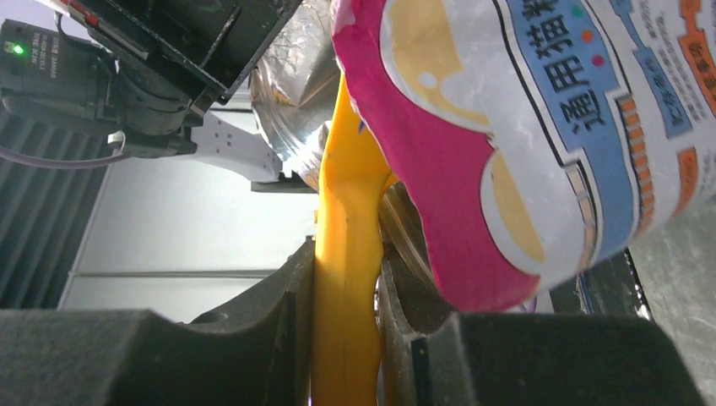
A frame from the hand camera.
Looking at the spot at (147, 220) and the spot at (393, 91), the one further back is the spot at (147, 220).
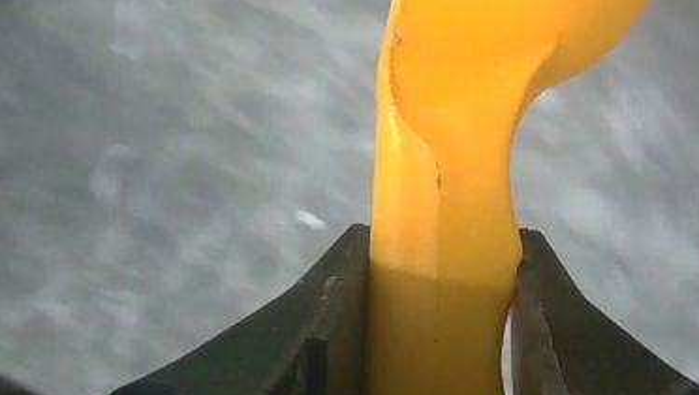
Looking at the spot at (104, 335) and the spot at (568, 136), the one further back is the spot at (104, 335).
